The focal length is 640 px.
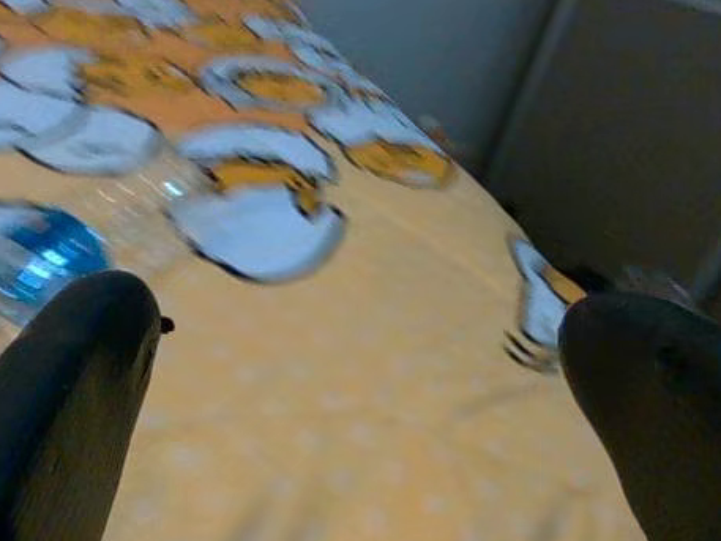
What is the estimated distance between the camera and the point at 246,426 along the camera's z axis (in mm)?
309

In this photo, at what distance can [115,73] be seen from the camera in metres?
0.656

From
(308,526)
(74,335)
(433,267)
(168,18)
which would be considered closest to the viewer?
(74,335)

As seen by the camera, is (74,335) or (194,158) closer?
(74,335)

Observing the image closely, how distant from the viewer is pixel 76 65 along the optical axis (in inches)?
25.46

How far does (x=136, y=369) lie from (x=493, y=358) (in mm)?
337

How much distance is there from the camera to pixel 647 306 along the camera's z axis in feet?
0.295

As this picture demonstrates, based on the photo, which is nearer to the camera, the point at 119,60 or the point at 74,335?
the point at 74,335

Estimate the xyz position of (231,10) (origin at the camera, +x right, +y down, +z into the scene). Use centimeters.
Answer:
(-21.1, -42.4, 102.8)

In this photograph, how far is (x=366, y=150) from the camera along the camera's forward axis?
63.1 cm

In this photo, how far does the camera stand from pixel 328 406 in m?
0.335

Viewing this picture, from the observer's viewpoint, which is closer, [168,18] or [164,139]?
[164,139]

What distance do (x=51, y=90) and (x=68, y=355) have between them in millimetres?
592

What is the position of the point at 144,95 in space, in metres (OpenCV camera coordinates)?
(-0.215, -0.174, 0.623)

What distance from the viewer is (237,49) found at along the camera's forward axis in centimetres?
83.9

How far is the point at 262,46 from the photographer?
0.875 meters

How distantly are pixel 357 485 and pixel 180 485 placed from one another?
0.268 ft

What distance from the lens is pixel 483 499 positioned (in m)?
0.319

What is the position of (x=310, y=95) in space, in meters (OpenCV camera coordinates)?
(-0.059, -0.201, 0.734)

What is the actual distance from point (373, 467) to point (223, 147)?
13.29 inches

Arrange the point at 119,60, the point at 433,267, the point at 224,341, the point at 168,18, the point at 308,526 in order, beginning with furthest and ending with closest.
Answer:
the point at 168,18, the point at 119,60, the point at 433,267, the point at 224,341, the point at 308,526

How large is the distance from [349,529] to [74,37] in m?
0.676

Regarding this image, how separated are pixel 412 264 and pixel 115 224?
8.19 inches
